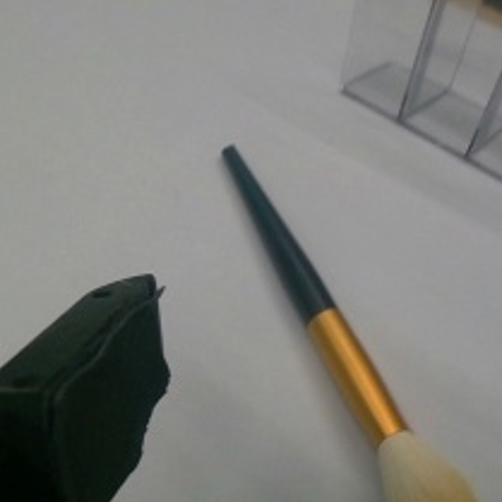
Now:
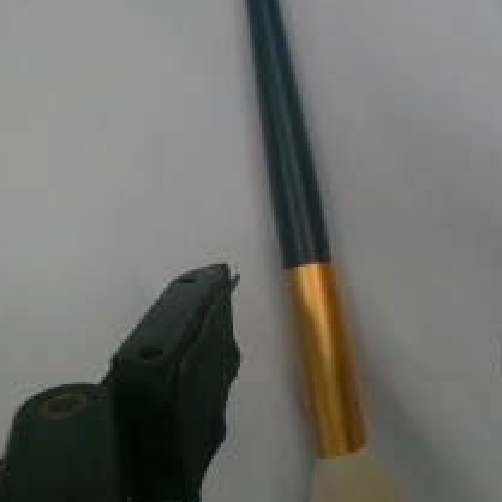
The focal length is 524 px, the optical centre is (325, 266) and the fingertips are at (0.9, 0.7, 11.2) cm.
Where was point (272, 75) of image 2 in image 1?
[267, 218]
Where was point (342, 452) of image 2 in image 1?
[397, 431]
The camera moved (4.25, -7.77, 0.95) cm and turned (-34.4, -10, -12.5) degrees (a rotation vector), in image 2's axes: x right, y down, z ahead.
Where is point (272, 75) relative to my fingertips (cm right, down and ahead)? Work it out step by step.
Match in image 1: (267, 218)
Lens distortion: small
With the camera's turn undone = (267, 218) rotated by (34.4, 10, 12.5) degrees = (415, -170)
Shift in y = -170 - 75 = -245 px
Pixels from centre = -170 - 266 = -436 px
Depth = (focal length * move down - pixels from centre * move ahead) / shift = (524 * (-7.77) - (-436) * 0.95) / (-245) = (-4071.48 - (-414.2)) / (-245) = -3657.28 / (-245) = 14.9 cm
Right of the camera = (x - centre x) * depth / focal length = (272 - 325) * 14.9 / 524 = -1.5 cm
Down from the camera = (y - centre y) * depth / focal length = (75 - 266) * 14.9 / 524 = -5.4 cm
Offset = (right, down, depth) - fingertips = (-1.5, -5.4, 14.9) - (0.9, 0.7, 11.2) = (-2.4, -6.1, 3.7) cm
Would the fingertips close on that exact spot? no
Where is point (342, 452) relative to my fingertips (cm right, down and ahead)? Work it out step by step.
Match in image 1: (397, 431)
Lens distortion: small
With the camera's turn undone = (397, 431) rotated by (34.4, 10, 12.5) degrees = (491, 131)
Shift in y = 131 - 452 = -321 px
Pixels from centre = 131 - 266 = -135 px
Depth = (focal length * move down - pixels from centre * move ahead) / shift = (524 * (-7.77) - (-135) * 0.95) / (-321) = (-4071.48 - (-128.25)) / (-321) = -3943.23 / (-321) = 12.3 cm
Right of the camera = (x - centre x) * depth / focal length = (342 - 325) * 12.3 / 524 = 0.4 cm
Down from the camera = (y - centre y) * depth / focal length = (452 - 266) * 12.3 / 524 = 4.4 cm
Offset = (right, down, depth) - fingertips = (0.4, 4.4, 12.3) - (0.9, 0.7, 11.2) = (-0.5, 3.7, 1.1) cm
Would the fingertips close on that exact spot? no
